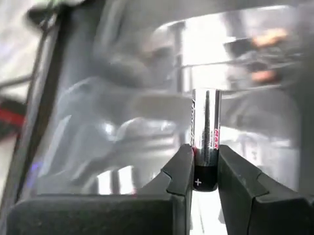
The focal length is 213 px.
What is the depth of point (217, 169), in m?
0.095
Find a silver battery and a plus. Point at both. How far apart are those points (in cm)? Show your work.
Silver battery: pixel (204, 124), depth ≈ 10.3 cm
Plus: pixel (204, 173), depth ≈ 9.9 cm
Difference in the image plane ≈ 2.3 cm
Depth difference = 10.3 − 9.9 = 0.4 cm
Distance = √(difference in the image plane² + depth difference²) = √(2.3² + 0.4²) = 2.3 cm
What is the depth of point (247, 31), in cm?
35.1
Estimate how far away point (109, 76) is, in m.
0.419
